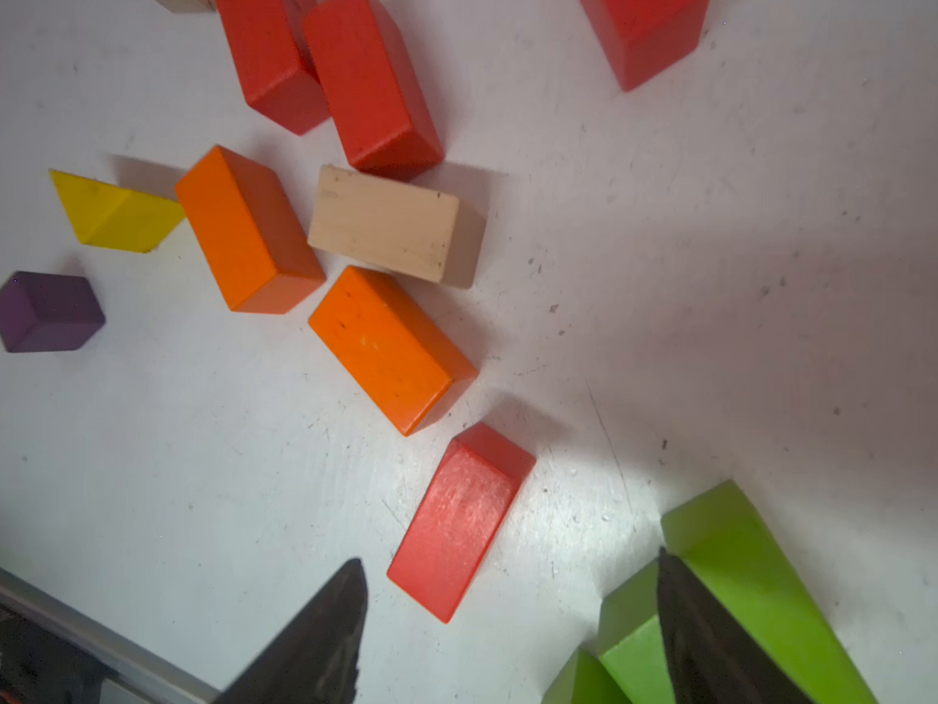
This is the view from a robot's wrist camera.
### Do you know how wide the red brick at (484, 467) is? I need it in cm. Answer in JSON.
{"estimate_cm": 2.9}

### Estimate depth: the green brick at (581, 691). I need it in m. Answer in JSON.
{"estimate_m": 0.149}

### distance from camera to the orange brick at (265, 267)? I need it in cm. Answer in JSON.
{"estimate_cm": 16.6}

